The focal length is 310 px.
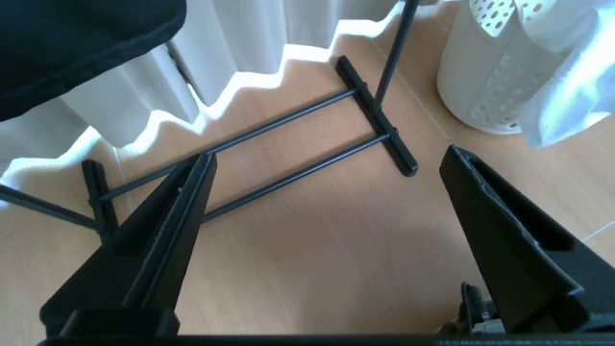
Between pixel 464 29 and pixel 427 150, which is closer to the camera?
pixel 464 29

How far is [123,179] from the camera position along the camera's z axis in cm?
84.3

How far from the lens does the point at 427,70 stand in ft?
3.14

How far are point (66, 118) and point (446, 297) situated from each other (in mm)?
986

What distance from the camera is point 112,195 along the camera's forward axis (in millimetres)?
808

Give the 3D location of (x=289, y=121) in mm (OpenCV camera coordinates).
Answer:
(-39, -139, 893)

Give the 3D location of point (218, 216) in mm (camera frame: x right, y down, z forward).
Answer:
(-213, 115, 793)

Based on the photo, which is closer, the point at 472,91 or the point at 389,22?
the point at 472,91

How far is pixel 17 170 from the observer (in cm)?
85.1

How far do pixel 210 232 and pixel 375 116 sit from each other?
52.5 centimetres

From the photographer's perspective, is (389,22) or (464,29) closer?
(464,29)

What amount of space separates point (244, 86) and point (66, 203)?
57.0 cm

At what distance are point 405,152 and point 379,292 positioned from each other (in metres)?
0.35

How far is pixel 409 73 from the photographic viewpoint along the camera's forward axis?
3.134 ft

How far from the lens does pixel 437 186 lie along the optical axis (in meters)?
0.81

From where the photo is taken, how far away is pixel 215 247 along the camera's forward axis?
765 mm

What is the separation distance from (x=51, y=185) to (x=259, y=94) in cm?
61.4

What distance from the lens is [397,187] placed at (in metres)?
0.81

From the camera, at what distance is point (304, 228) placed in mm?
777

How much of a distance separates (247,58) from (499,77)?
0.62m

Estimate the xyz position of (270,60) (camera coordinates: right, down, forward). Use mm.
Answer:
(-93, -311, 892)
